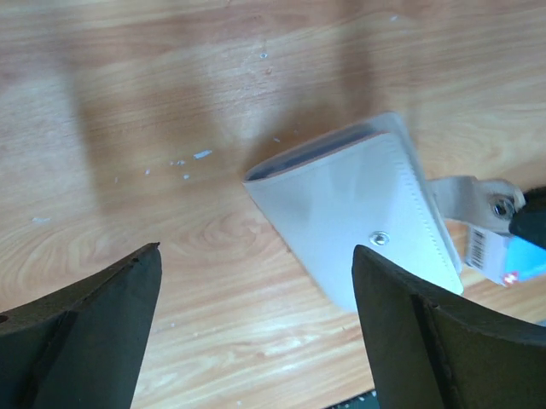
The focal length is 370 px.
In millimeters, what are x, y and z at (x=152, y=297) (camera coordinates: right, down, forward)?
(-45, 34, 134)

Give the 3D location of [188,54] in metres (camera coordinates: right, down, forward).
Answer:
(-0.037, -0.065, 0.160)

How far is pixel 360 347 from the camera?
0.867 feet

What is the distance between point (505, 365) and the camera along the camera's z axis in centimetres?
5.8

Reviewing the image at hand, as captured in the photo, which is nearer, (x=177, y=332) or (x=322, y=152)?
(x=322, y=152)

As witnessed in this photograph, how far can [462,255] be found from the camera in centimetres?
26.3

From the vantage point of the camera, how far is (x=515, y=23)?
0.207 metres

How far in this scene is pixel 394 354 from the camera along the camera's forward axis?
104 mm

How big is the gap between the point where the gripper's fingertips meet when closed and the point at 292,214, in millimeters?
37

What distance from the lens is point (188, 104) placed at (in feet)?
0.548

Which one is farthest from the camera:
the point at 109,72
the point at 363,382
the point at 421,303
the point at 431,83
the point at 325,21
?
the point at 363,382

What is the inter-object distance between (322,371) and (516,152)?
19.6cm

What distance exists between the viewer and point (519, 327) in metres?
0.075

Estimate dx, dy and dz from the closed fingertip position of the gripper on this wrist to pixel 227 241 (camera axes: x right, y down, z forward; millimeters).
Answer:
(-18, 1, 50)

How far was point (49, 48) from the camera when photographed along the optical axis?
142 mm

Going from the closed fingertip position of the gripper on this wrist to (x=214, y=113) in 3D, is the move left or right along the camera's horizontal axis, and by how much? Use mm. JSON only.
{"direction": "left", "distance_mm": 20}

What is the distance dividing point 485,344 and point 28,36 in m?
0.175

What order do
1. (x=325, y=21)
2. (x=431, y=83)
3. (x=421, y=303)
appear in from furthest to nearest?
(x=431, y=83) → (x=325, y=21) → (x=421, y=303)

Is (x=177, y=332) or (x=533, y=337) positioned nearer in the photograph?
(x=533, y=337)

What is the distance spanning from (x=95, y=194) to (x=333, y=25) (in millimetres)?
137

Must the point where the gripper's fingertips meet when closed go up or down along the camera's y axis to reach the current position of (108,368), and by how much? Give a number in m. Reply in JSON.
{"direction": "down", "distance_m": 0.024}

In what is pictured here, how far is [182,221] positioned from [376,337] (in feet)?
0.359

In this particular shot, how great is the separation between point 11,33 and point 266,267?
0.160 meters

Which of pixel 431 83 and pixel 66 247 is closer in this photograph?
pixel 66 247

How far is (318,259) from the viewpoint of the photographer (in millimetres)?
195

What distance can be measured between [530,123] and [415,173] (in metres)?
0.135

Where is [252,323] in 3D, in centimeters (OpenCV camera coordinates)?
(-1.3, 7.3, 22.5)
